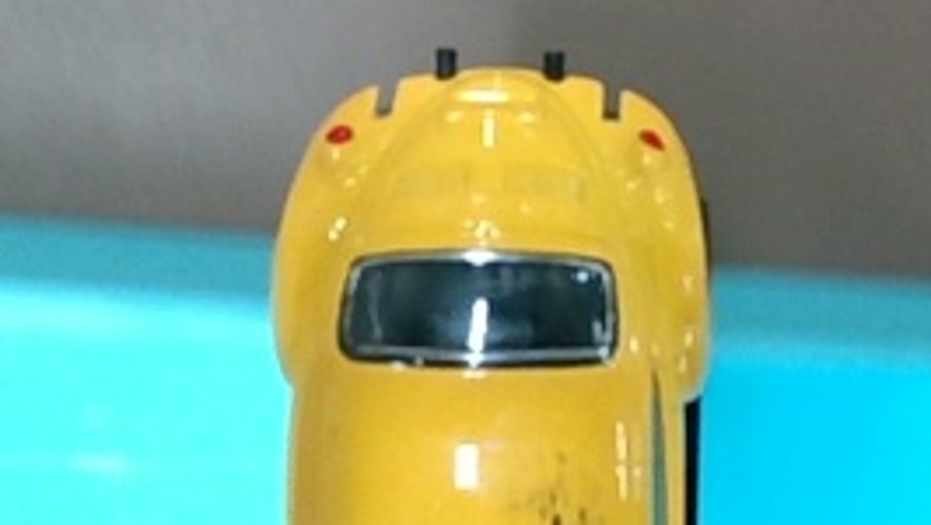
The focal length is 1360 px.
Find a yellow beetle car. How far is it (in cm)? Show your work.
Pixel: (488, 243)
Edge pixels: (292, 491), (684, 491)
Apparent span = 684 - 292 = 392 px
True span ≈ 3.9 cm
Depth = focal length × true span / apparent span = 1360 × 3.9 / 392 = 13.5 cm
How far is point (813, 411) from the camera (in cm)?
30.9
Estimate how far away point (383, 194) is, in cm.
13.5
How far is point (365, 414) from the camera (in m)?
0.128
